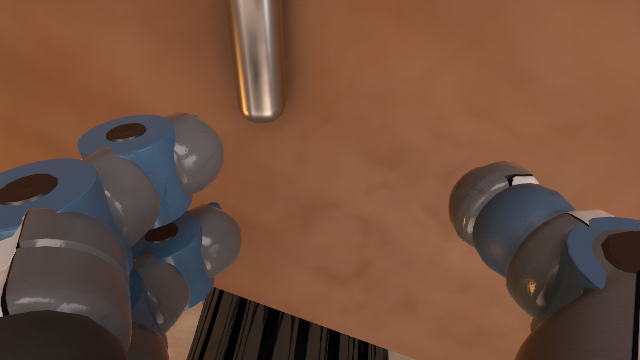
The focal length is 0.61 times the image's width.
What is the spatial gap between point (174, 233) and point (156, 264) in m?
0.011

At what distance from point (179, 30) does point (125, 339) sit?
13.6 cm

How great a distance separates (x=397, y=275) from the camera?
0.233 metres

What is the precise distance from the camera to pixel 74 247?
62 millimetres

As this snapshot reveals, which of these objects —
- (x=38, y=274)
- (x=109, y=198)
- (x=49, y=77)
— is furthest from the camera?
(x=49, y=77)

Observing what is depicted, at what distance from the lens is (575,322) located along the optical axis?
0.062 meters

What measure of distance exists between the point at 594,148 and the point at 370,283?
135mm

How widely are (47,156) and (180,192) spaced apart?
15.0 centimetres

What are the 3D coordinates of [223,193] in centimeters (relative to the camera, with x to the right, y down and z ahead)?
(-5.1, 0.7, 20.8)

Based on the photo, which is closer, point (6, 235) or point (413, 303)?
point (6, 235)

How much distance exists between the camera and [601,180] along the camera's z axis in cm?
18.7

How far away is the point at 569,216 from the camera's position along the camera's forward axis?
8.1cm

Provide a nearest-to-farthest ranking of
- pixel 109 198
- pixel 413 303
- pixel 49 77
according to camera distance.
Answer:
1. pixel 109 198
2. pixel 49 77
3. pixel 413 303

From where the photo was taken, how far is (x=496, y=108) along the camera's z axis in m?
0.171

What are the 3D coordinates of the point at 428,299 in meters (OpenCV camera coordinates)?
(0.067, 0.073, 0.243)

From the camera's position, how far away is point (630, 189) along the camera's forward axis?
18.9 centimetres

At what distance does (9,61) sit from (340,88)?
0.483 feet

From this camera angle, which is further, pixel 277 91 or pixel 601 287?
pixel 277 91

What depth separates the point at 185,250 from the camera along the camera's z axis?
0.104 m

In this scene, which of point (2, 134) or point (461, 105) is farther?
point (2, 134)

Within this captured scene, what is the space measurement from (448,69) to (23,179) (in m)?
0.148

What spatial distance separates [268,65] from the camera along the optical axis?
0.487 feet

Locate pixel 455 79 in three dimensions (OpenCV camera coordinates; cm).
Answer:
(5.7, -4.2, 16.5)
